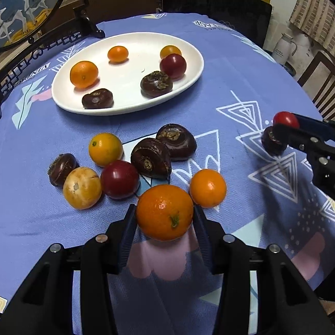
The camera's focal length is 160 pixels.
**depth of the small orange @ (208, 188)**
13.5 centimeters

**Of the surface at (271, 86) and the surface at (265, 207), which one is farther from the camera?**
the surface at (271, 86)

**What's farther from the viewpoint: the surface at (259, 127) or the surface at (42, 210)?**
the surface at (259, 127)

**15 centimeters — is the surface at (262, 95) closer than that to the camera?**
no

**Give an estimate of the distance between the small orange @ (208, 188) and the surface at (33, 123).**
29.5 centimeters

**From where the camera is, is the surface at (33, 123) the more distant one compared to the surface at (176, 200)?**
yes

